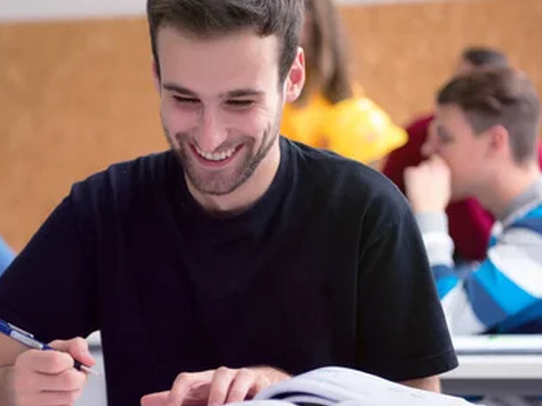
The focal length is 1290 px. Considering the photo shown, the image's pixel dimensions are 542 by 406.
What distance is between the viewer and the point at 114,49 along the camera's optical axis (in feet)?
21.8

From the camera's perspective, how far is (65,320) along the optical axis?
1.71 metres

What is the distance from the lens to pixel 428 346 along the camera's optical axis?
5.35ft

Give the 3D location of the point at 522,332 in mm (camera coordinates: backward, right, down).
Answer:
(-2864, 551, 285)

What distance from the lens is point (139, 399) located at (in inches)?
67.0

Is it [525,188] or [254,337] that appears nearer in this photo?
[254,337]

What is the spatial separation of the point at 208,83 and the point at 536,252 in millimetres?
1364

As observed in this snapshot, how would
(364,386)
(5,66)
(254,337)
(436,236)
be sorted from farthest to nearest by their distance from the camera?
(5,66) > (436,236) > (254,337) > (364,386)

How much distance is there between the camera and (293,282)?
165 centimetres

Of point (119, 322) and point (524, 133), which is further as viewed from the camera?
point (524, 133)

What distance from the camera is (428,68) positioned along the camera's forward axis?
6.44m

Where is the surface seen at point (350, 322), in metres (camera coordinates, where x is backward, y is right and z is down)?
(-1.67, 0.10, 0.15)

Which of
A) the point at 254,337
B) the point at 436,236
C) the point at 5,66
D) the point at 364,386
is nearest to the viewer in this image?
the point at 364,386

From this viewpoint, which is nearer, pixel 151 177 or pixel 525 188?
pixel 151 177

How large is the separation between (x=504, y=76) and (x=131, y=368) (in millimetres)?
1816

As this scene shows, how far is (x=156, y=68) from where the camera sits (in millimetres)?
1664

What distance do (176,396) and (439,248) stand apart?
5.31ft

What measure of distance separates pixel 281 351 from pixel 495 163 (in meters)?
1.55

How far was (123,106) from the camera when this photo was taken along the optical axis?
263 inches

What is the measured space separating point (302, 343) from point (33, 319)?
0.35 m

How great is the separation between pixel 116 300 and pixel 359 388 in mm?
539

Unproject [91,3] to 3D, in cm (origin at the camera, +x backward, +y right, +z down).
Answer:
(-671, -93, -104)

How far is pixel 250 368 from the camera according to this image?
1.50 meters
